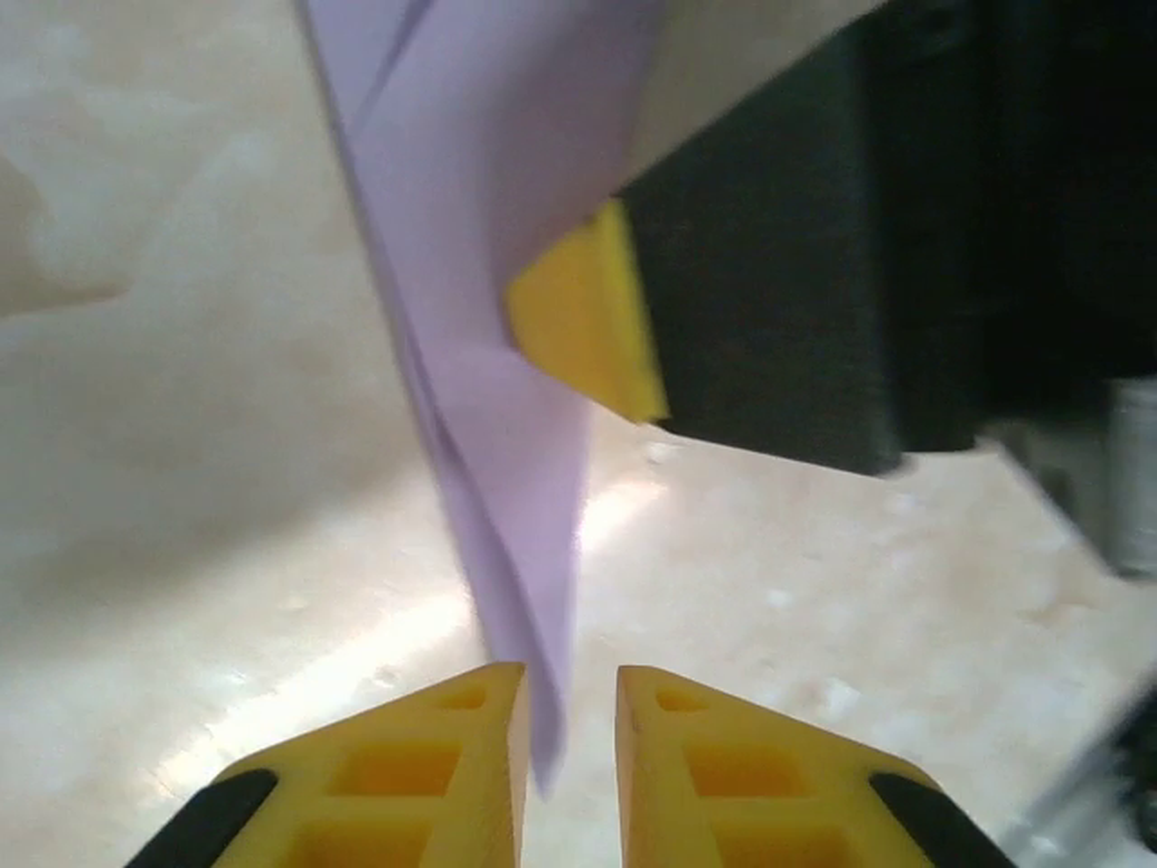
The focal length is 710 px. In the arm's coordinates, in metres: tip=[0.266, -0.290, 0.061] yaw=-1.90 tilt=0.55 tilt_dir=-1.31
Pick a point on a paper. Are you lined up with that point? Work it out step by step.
Paper: pixel (490, 362)
Spot straight below the gripper: (452, 576)
Error right in the image ≈ 0.009 m
Error up in the image ≈ 0.042 m
Image right, in the arm's axes = (cos(yaw), sin(yaw)) = (cos(-1.90), sin(-1.90)) = (-0.323, -0.946)
Image up, in the arm's axes = (-sin(yaw), cos(yaw)) = (0.946, -0.323)
Move = error right × image right + error up × image up = 0.009 × (-0.323, -0.946) + 0.042 × (0.946, -0.323) = (0.037, -0.022) m
New position = tip + move = (0.266, -0.290) + (0.037, -0.022) = (0.303, -0.312) m
Distance to move = √(0.037² + (-0.022)²) = 0.043 m
Lined up (within 0.02 m)? 0.043 ≥ 0.02, so no
